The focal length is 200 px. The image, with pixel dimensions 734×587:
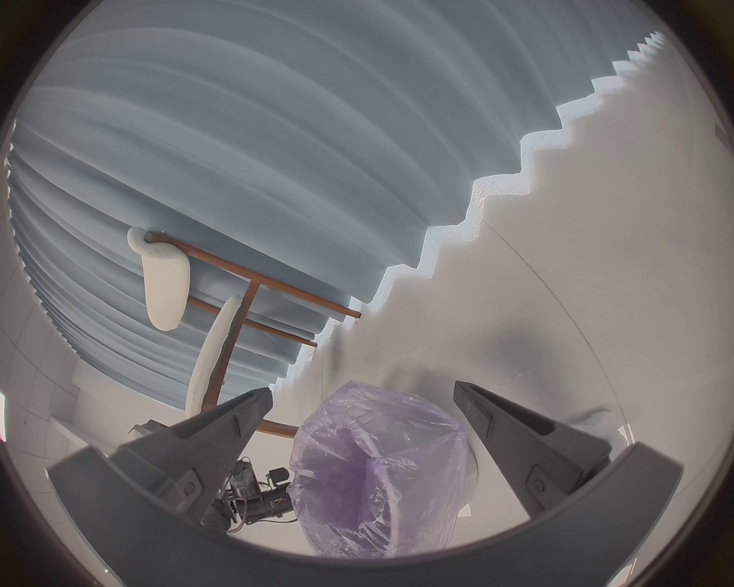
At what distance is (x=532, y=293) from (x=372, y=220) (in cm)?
37.2

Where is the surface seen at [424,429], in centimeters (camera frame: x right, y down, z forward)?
(5.8, 13.6, 17.0)

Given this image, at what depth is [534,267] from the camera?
301 millimetres

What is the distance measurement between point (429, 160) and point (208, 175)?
0.539m

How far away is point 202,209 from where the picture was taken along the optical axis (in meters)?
0.382

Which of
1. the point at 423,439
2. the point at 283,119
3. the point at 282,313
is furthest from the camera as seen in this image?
the point at 282,313

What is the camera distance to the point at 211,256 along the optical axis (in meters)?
0.462

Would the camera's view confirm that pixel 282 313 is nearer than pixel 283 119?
No

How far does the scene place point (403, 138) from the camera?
1.092ft

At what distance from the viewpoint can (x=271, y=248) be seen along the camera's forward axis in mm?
487

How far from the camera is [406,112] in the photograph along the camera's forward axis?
1.092 feet

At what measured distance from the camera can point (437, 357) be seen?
0.415 m

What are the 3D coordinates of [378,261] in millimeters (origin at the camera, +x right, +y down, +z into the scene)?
(41, -107, 656)

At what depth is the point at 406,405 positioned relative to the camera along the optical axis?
202 mm

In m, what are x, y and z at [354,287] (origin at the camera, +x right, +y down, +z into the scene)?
(-0.035, -0.018, 0.635)

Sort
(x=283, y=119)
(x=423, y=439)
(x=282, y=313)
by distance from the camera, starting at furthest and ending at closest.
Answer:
(x=282, y=313) → (x=283, y=119) → (x=423, y=439)

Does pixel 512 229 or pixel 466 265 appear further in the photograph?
pixel 466 265

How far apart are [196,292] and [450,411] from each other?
0.890 meters

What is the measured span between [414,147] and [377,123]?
0.311ft

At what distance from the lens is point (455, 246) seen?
48.4 centimetres

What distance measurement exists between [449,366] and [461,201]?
0.393 m

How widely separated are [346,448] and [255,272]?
50.1 cm
